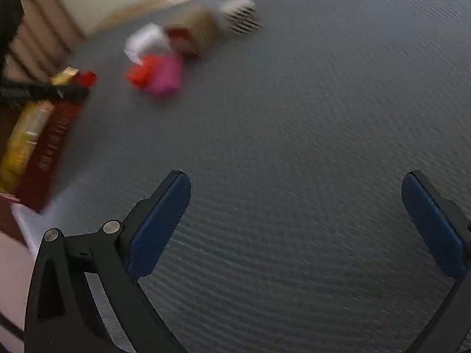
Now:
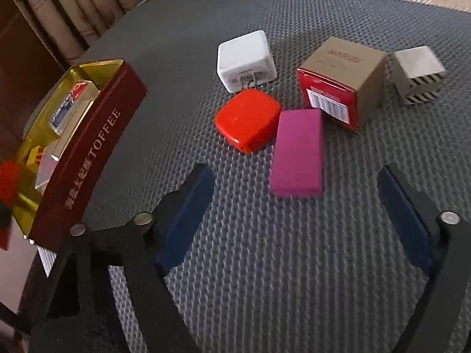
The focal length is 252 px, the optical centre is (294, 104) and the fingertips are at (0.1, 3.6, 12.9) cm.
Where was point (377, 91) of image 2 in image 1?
[206, 26]
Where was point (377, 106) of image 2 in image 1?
[214, 38]
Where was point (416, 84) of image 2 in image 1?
[233, 17]
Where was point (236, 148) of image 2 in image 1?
[140, 89]
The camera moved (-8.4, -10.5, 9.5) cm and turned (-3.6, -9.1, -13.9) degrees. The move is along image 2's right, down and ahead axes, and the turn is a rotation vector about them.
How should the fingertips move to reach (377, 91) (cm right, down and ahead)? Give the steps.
In image 1: (206, 26)
Lens distortion: too large to triangulate
Depth: about 17.3 cm
Right of the camera: about 6.0 cm
Down from the camera: about -1.0 cm
Offset = (right, down, depth) - fingertips = (6.0, -1.0, 17.3) - (0.1, 3.6, 12.9) = (5.9, -4.6, 4.4) cm
Is that point where the fingertips would close? no
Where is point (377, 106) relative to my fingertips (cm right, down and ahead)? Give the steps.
In image 1: (214, 38)
Lens distortion: small
Corrected for the turn = (214, 38) rotated by (3.6, 9.1, 13.9) degrees = (274, 11)
Shift in x = 274 - 377 = -103 px
Pixels from centre = 274 - 294 = -20 px
Depth = (focal length * move right - pixels from centre * move ahead) / shift = (252 * (-8.4) - (-20) * 9.5) / (-103) = (-2116.8 - (-190)) / (-103) = -1926.8 / (-103) = 18.7 cm
Right of the camera: about 6.4 cm
Down from the camera: about 0.1 cm
Offset = (right, down, depth) - fingertips = (6.4, 0.1, 18.7) - (0.1, 3.6, 12.9) = (6.3, -3.5, 5.8) cm
Is that point where the fingertips would close? no
